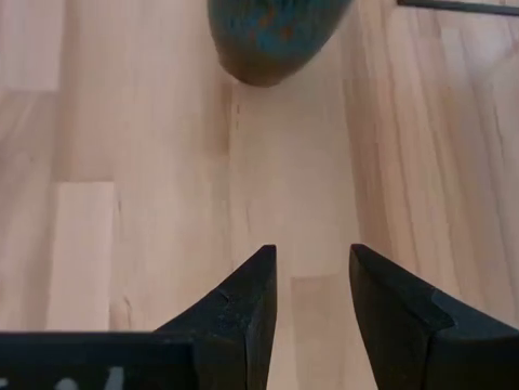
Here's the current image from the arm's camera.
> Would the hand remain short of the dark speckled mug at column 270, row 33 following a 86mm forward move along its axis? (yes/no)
yes
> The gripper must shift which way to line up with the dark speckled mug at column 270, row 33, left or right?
left
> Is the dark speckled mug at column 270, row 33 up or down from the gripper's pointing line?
up
